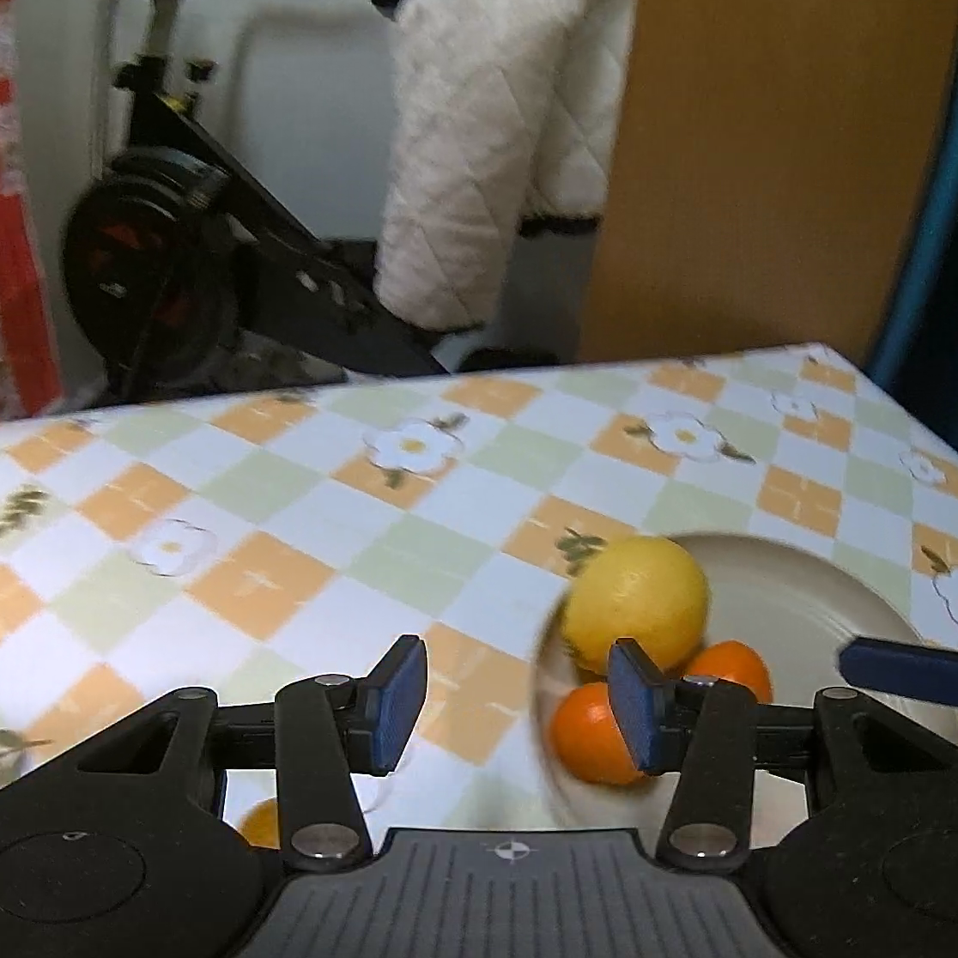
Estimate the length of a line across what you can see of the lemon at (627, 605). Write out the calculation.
Physical size: about 5.7 cm
Endpoints: (565, 605), (708, 605)
Apparent size = 708 - 565 = 143 px
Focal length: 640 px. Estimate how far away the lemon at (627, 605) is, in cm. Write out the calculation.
Distance from the camera = focal length * physical size / apparent size = 640 * 5.7 / 143 = 25.5 cm
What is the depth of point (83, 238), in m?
0.96
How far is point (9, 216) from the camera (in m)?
0.66
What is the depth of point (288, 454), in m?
0.37
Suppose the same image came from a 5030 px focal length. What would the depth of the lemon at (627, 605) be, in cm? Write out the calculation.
Distance from the camera = focal length * physical size / apparent size = 5030 * 5.7 / 143 = 200.5 cm
